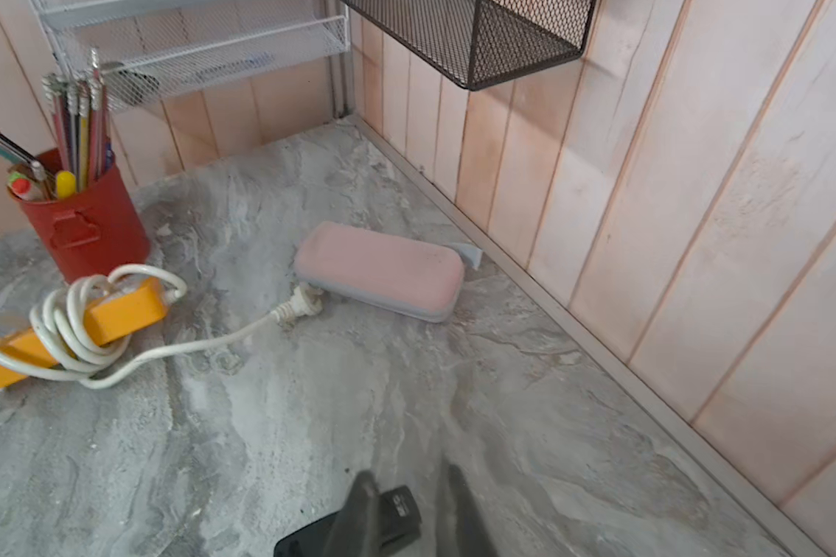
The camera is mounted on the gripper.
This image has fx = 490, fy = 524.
- If the gripper were to line up with the yellow-orange power strip, would it shift left or right?
A) left B) right
- A) left
- From the tips of the fingers, how far forward along the approach axis is the yellow-orange power strip?
A) 28.9cm B) 52.1cm
- A) 28.9cm
- How much left-right adjustment before the fingers are lined up with the pink case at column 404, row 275? In centimetres, please.
- Left: 1.2cm.
- What is the depth value of the pink case?
A) 31.8cm B) 49.7cm
- B) 49.7cm
